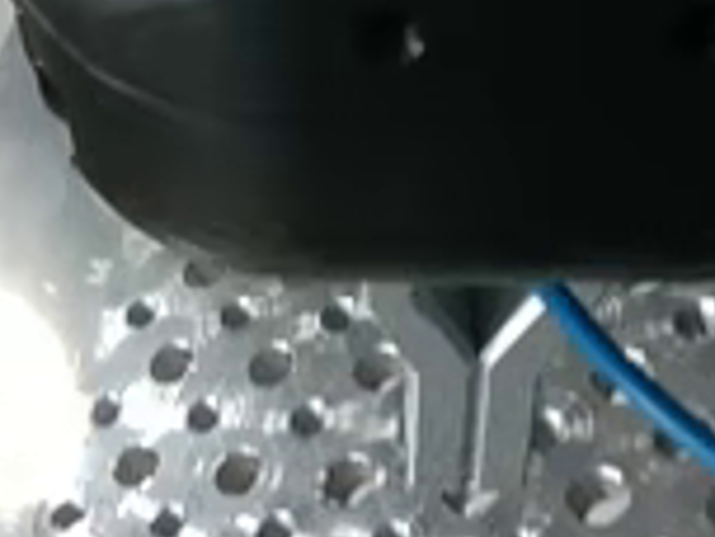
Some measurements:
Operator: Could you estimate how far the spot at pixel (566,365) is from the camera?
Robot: Approximately 20.9 cm.
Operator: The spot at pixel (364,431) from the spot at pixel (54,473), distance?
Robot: Approximately 5.5 cm.
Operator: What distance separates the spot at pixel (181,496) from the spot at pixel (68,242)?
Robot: Approximately 6.4 cm.
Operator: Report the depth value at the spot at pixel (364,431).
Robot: Approximately 21.8 cm.
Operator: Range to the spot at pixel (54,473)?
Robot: Approximately 23.6 cm.
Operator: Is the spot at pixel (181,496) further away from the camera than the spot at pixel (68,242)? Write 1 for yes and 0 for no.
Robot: 0
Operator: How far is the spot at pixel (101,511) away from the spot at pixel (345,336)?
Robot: Approximately 4.9 cm.
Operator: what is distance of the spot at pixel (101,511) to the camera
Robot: Approximately 22.8 cm.
